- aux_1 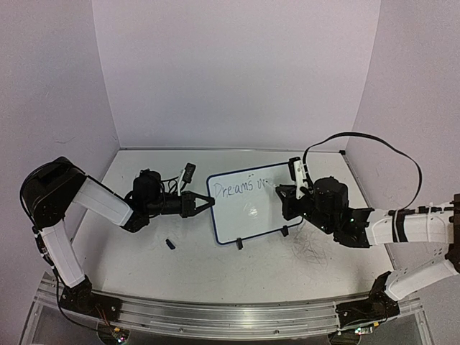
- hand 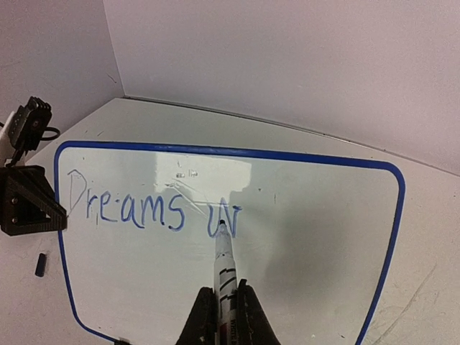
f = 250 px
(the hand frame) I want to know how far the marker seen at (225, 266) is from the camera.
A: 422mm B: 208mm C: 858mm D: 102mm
D: 102mm
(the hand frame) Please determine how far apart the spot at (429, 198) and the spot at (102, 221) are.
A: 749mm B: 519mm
B: 519mm
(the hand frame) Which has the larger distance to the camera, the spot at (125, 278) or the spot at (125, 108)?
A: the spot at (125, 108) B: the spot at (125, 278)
A: the spot at (125, 108)
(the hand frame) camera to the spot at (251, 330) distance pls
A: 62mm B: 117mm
A: 62mm
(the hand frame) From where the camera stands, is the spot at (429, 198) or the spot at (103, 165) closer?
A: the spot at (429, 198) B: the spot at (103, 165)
B: the spot at (103, 165)
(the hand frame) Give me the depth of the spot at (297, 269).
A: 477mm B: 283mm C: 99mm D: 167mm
D: 167mm
